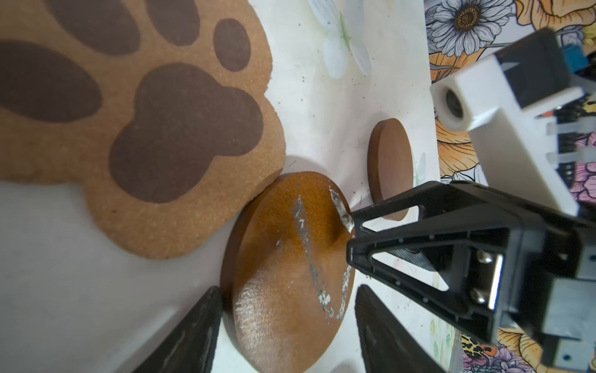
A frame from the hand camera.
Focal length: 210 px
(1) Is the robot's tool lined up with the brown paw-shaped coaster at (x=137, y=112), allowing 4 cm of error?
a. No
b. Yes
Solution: a. No
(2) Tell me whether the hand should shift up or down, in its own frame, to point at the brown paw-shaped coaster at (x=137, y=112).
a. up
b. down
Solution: a. up
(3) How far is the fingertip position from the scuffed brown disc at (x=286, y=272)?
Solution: 1.9 cm.
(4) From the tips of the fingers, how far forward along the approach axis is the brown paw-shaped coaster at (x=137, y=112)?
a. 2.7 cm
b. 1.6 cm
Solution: b. 1.6 cm
